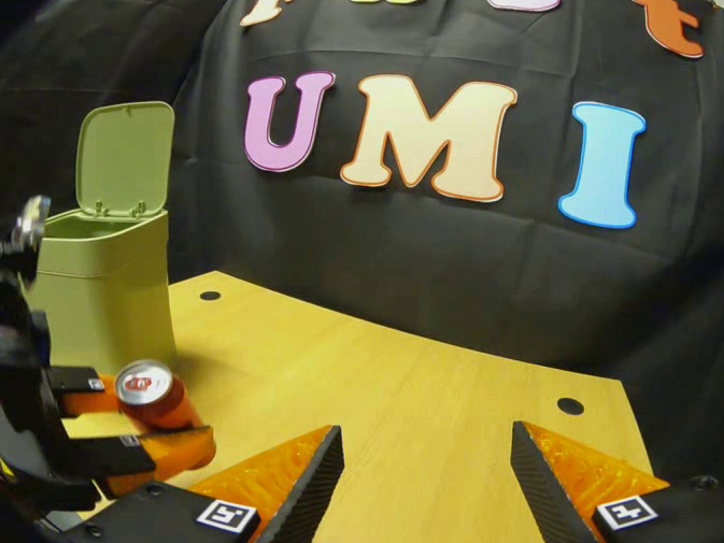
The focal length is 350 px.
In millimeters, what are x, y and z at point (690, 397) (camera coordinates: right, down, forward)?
(782, 332, 524)

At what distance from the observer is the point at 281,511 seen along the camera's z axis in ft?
0.255

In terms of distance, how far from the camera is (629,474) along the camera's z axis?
0.070 m

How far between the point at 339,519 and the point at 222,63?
121.2 cm

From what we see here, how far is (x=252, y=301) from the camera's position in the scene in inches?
32.10

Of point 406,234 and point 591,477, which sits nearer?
point 591,477

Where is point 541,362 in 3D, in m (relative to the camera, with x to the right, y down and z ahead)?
(0.382, 0.219, 0.666)

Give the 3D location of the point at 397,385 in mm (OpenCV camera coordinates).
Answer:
(54, 208, 546)

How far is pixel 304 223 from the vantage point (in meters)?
0.826

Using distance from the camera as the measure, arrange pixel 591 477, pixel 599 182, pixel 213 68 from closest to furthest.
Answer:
pixel 591 477 < pixel 599 182 < pixel 213 68

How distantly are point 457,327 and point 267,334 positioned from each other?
396 mm

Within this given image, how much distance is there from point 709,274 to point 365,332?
77.1 centimetres

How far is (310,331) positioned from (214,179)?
0.573m

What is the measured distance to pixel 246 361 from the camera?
0.571 metres

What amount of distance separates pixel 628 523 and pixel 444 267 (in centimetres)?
67.7

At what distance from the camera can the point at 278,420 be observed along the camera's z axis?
44.0cm

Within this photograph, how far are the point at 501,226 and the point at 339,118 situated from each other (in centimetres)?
45.1

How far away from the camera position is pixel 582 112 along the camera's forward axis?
0.529m

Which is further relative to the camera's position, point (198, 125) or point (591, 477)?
point (198, 125)

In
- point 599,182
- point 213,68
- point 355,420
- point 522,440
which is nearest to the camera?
point 522,440

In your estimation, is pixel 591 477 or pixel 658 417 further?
pixel 658 417

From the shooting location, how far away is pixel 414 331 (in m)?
0.767

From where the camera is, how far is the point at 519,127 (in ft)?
1.933
